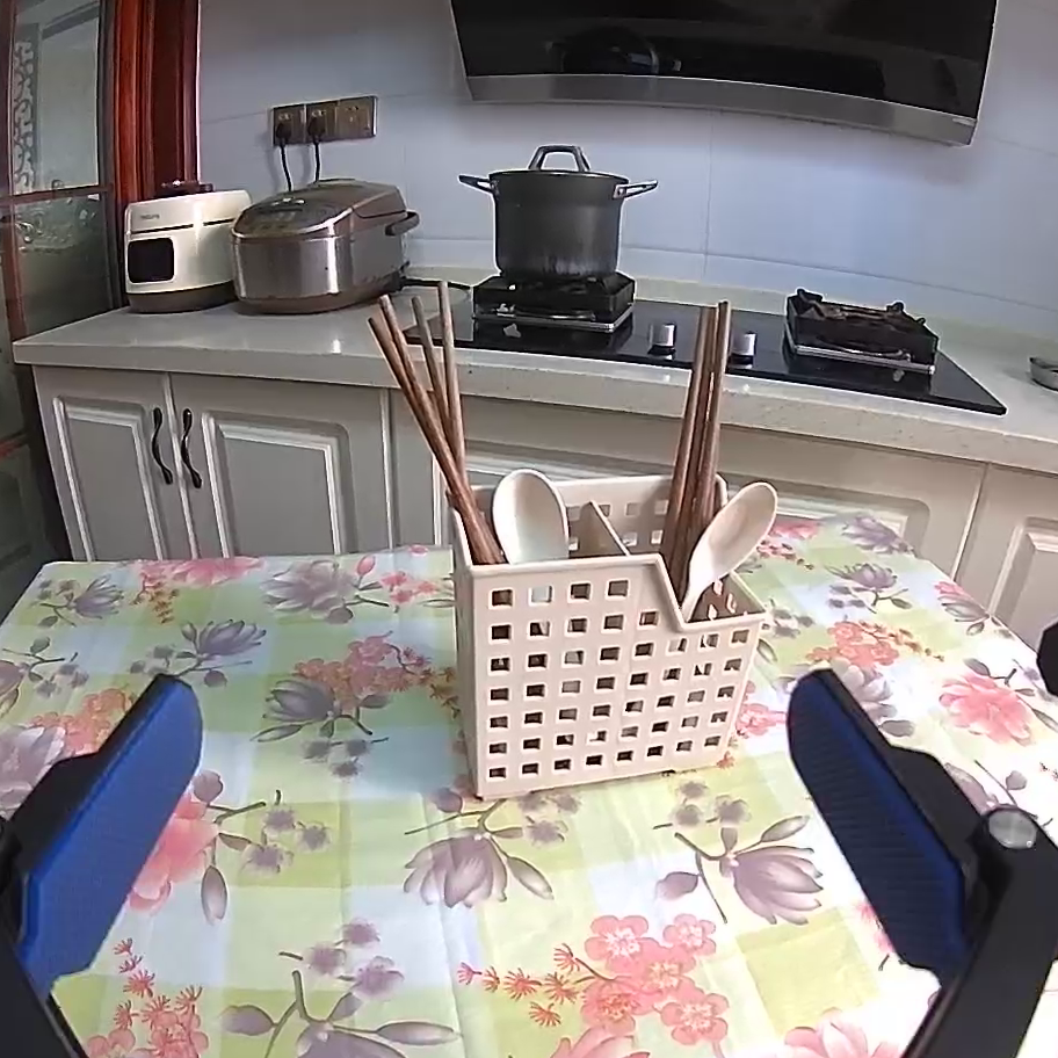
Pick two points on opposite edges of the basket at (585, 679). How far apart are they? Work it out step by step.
Actual span: about 16.2 cm
Edges: (584, 479), (629, 776)
Span in pixels = sqrt((629 - 584)^2 + (776 - 479)^2) = 300 px
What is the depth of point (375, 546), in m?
1.009
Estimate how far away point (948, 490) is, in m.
0.717
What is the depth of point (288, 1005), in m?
0.235
